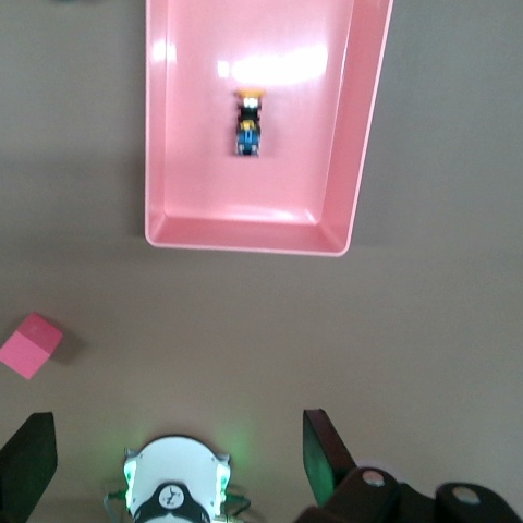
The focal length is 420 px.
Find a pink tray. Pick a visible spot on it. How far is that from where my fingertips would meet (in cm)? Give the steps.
Where the fingertips would meet: at (179, 416), depth ≈ 16.4 cm
Pink tray: at (312, 51), depth ≈ 51.3 cm
Ahead = object depth - fingertip depth = 51.3 - 16.4 = 34.9 cm
Right of the fingertips ≈ 13.9 cm
Down from the fingertips ≈ -31.9 cm
Distance = √(ahead² + right² + down²) = √(34.9² + 13.9² + (-31.9)²) = 49.3 cm
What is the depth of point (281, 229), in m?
0.57
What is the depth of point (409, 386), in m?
0.69
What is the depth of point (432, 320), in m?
0.65
